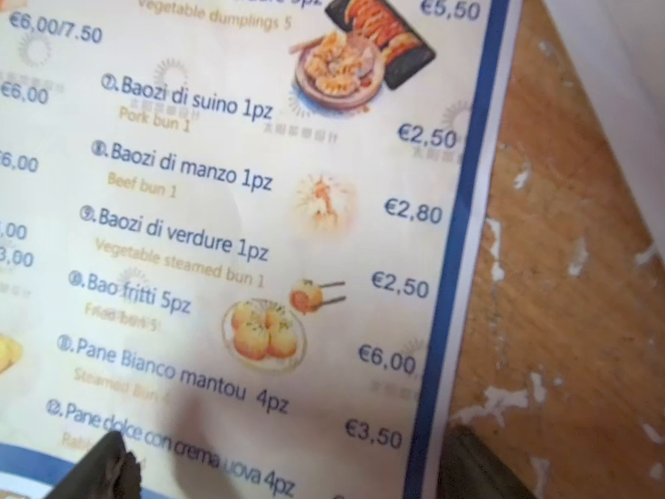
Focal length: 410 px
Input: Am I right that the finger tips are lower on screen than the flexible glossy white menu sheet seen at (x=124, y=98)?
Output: Yes.
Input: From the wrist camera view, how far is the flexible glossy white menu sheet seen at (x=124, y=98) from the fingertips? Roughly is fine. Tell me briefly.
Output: About 9 centimetres straight-line.
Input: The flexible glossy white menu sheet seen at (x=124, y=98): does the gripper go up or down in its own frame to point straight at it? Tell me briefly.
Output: Move up.
